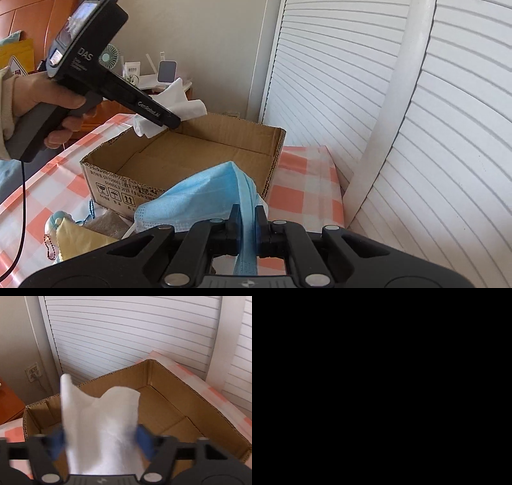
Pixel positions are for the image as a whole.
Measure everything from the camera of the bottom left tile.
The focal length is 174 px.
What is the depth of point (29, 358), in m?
0.850
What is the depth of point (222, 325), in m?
0.278
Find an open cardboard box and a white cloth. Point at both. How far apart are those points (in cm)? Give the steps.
Open cardboard box: at (208, 413), depth ≈ 22.1 cm
White cloth: at (101, 416), depth ≈ 14.9 cm
Gap across the image ≈ 15.9 cm
Depth gap = 22.1 - 14.9 = 7.2 cm
Total distance = √(gap across the image² + depth gap²) = √(15.9² + 7.2²) = 17.5 cm
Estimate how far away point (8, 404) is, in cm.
46.5
